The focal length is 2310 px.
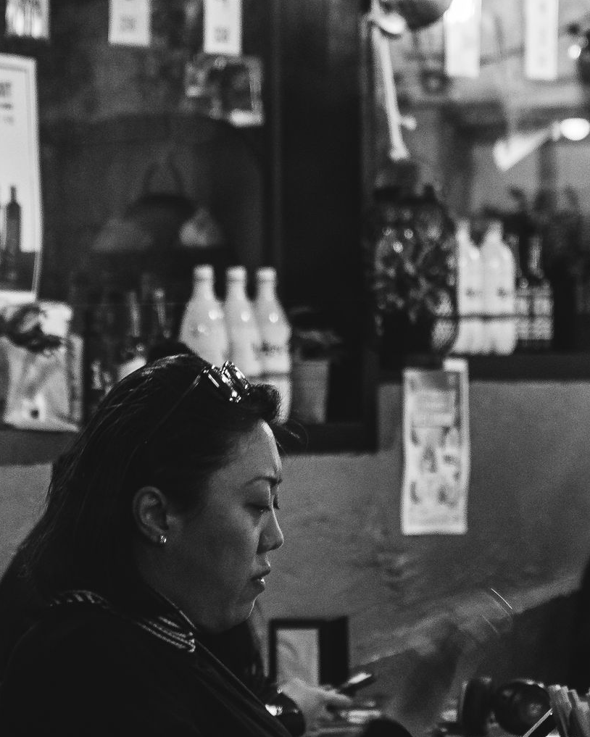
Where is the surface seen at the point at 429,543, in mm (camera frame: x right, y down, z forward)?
(375, 487, 6460)

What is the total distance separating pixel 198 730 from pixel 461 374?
3.66 m

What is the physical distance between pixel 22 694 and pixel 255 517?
1.41 ft

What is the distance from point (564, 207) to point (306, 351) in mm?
1653

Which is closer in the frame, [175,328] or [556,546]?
[175,328]

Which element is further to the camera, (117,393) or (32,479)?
(32,479)

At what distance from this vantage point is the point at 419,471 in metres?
6.36

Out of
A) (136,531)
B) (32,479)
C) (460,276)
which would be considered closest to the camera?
(136,531)

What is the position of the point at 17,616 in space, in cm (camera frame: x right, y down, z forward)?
(-41, 36, 340)

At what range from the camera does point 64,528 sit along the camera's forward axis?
2961 millimetres

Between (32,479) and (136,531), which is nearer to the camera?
(136,531)

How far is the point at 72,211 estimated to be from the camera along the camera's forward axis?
20.0 ft

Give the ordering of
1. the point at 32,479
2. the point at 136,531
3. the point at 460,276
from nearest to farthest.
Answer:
the point at 136,531 < the point at 32,479 < the point at 460,276

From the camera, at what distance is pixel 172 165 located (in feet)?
20.6

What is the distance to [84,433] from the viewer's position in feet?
9.91

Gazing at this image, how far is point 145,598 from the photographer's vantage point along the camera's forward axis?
2914mm

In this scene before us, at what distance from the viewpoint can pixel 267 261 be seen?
20.5 ft

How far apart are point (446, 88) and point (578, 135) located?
20.6 inches

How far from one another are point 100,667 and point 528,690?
195 centimetres

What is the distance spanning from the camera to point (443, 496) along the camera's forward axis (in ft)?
21.2

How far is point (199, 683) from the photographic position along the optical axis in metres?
2.84

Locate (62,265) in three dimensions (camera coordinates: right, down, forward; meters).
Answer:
(-0.61, -0.27, 6.07)

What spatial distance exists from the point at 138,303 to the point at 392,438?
39.1 inches
